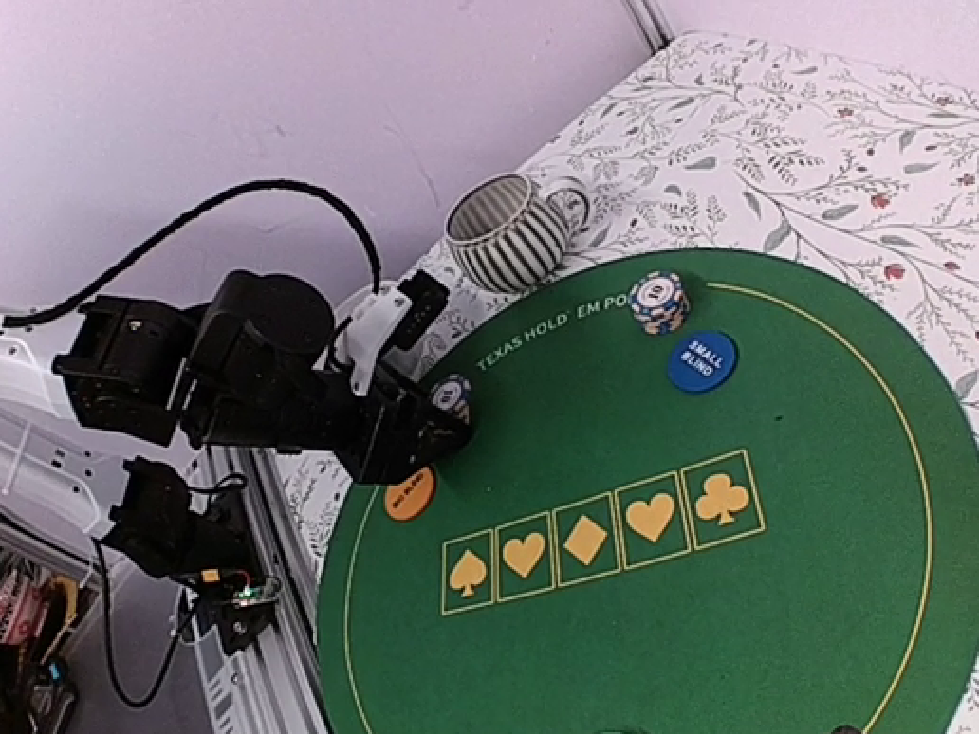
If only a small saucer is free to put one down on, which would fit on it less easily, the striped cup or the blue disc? The striped cup
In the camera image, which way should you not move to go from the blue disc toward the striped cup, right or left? Right
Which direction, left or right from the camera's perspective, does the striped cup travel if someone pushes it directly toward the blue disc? Right
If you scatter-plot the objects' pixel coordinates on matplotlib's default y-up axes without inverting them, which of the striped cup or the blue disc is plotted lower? The striped cup
